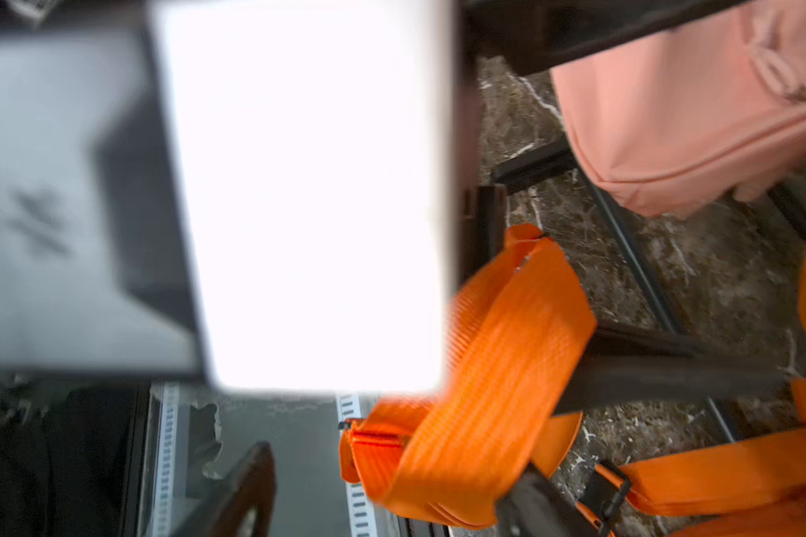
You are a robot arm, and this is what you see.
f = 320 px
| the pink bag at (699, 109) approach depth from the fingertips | 18.5 centimetres. |
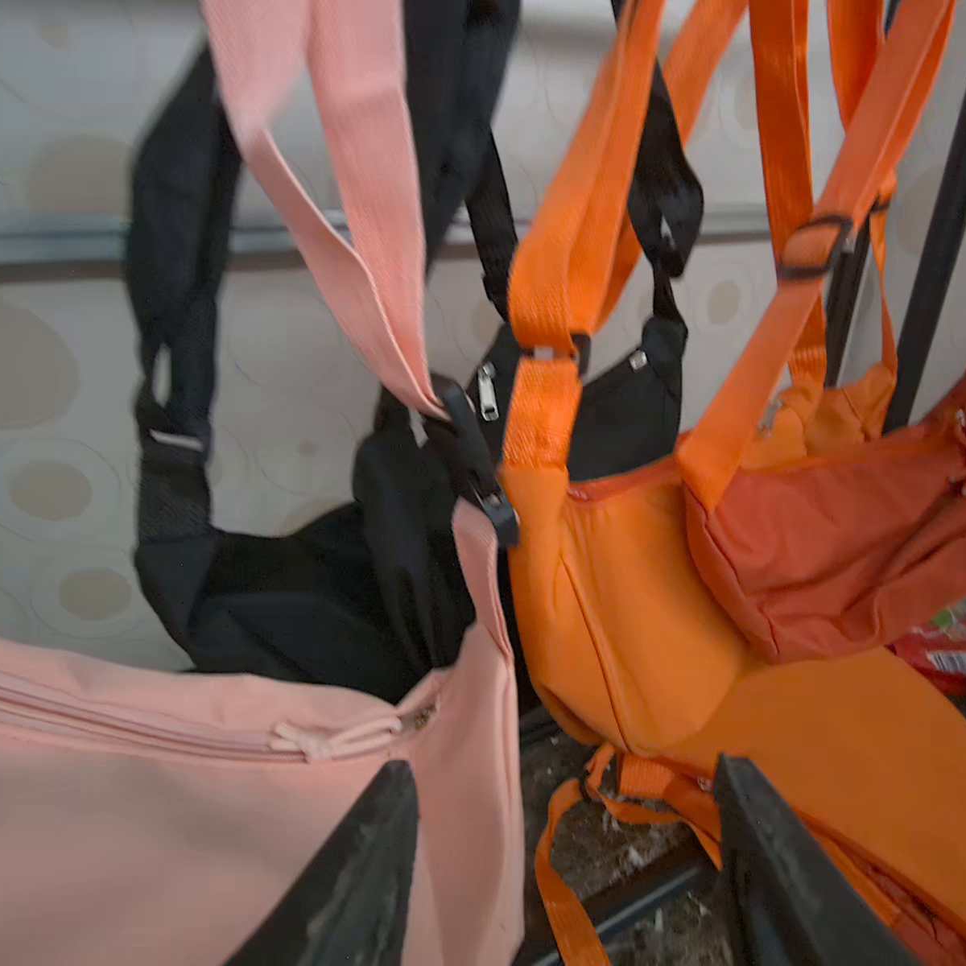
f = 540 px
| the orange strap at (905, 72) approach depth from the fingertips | 26.3 centimetres. |
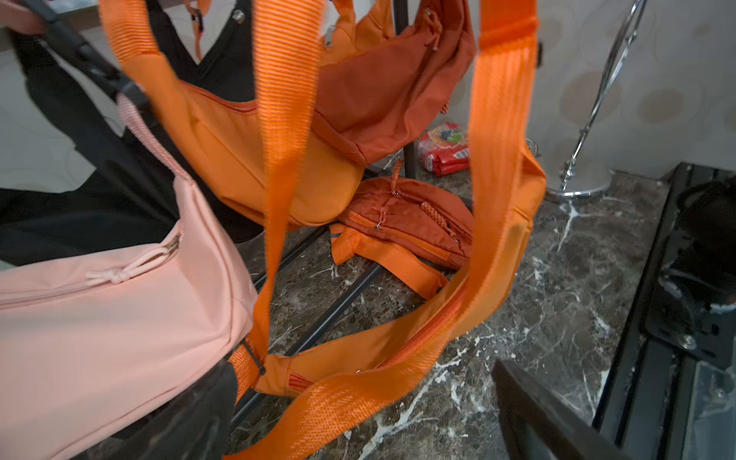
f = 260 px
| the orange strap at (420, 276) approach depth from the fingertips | 27.8 centimetres. |
